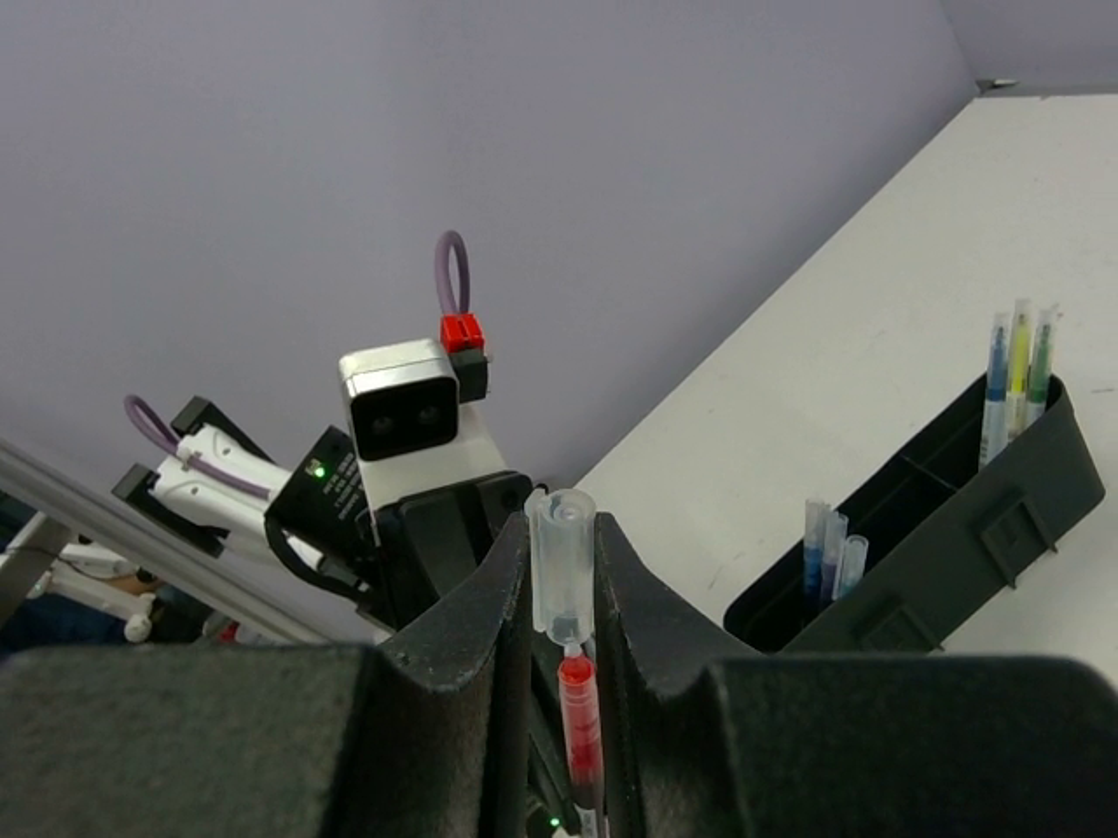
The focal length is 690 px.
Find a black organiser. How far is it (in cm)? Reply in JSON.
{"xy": [952, 531], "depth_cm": 38.7}
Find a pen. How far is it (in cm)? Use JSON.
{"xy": [991, 446], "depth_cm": 41.4}
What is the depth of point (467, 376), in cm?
27.4
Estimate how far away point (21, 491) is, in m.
0.653
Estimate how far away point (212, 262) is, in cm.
65.1
